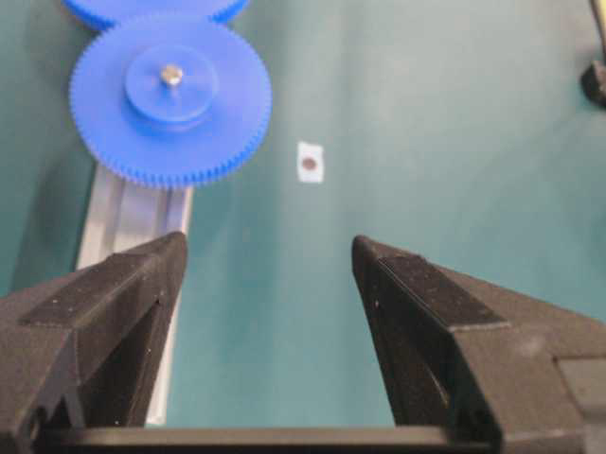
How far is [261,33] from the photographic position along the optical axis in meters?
0.49

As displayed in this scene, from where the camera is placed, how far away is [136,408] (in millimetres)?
127

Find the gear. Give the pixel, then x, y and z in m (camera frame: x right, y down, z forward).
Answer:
(213, 113), at (-0.048, -0.067, 0.372)

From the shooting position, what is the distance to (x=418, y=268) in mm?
126

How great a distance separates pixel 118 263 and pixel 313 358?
26.9 cm

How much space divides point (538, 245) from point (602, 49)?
0.22 metres

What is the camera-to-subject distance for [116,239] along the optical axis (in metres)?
0.37

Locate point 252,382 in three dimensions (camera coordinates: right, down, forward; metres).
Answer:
(-0.024, 0.099, 0.372)

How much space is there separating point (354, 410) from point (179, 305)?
5.05 inches

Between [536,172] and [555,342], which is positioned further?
[536,172]

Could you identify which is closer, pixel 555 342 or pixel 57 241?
pixel 555 342

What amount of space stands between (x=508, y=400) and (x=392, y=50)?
45.1 centimetres

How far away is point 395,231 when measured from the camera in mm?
431

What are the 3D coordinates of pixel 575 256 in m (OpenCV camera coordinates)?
(0.209, 0.025, 0.443)

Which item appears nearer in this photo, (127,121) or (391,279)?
(391,279)

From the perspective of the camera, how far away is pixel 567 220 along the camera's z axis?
0.46 m

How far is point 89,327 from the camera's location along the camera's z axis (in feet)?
0.33

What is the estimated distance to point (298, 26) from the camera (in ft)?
1.64
